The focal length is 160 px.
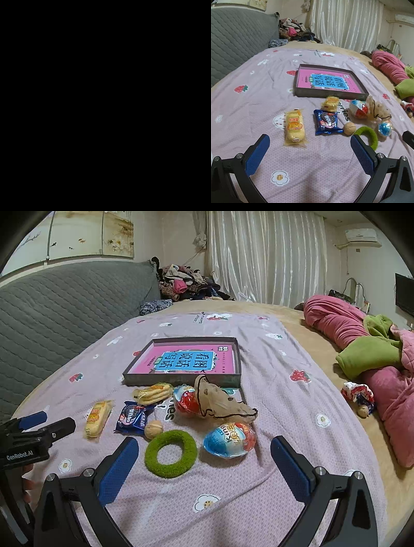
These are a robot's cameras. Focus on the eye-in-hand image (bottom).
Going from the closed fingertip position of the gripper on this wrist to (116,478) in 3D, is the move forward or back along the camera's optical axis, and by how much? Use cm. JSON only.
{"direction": "back", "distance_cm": 5.6}

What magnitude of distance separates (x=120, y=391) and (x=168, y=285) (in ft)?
5.934

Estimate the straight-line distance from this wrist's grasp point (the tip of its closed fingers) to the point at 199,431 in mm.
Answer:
131

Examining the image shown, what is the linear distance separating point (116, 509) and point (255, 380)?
376 millimetres

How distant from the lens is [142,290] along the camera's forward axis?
1.196 m

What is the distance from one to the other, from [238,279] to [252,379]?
2410 mm

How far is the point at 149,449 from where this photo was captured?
21.4cm

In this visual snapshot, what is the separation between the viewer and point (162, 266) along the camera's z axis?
1.944 meters

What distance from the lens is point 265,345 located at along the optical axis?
0.516 m

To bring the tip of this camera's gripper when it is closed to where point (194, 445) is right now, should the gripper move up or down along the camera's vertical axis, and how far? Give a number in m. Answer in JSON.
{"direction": "down", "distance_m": 0.041}

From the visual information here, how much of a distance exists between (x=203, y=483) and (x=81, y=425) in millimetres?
286

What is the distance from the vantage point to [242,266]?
1.850 m

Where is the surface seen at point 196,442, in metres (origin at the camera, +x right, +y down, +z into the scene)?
(-0.014, 0.079, 0.239)

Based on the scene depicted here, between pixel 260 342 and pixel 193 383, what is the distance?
0.325 metres

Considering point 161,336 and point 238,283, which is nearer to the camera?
point 161,336

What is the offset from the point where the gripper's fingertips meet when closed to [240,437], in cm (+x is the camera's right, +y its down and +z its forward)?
(4.4, 2.2, 6.7)

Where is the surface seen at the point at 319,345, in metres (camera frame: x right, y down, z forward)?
(0.515, -0.210, 0.562)

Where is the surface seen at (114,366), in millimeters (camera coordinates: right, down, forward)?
(-304, -83, 462)

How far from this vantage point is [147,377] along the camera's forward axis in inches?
14.71

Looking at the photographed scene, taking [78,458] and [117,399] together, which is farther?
[117,399]

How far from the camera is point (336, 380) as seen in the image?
366 mm

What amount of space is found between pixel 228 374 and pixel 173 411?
14.3 cm

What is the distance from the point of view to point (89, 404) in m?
0.319

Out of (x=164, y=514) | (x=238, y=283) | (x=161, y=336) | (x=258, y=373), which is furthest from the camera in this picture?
(x=238, y=283)

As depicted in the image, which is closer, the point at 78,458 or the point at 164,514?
the point at 164,514

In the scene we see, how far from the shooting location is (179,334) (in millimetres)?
614

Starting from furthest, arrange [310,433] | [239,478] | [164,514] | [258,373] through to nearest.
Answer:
1. [258,373]
2. [310,433]
3. [239,478]
4. [164,514]
